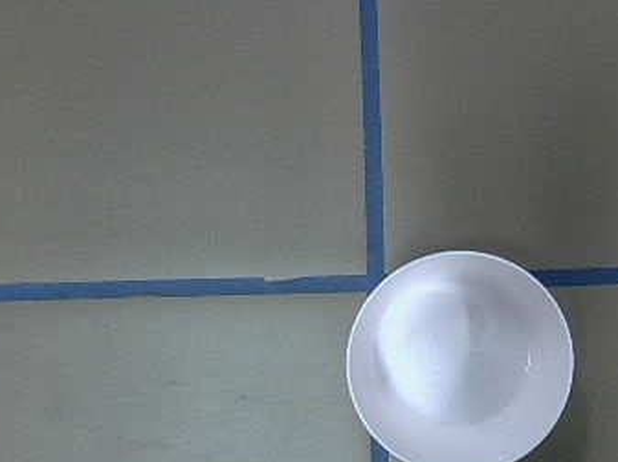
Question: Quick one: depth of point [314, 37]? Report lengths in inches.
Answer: 19.3

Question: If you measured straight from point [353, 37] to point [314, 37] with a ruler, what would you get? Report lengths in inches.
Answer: 0.8

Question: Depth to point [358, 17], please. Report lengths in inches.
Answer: 19.2

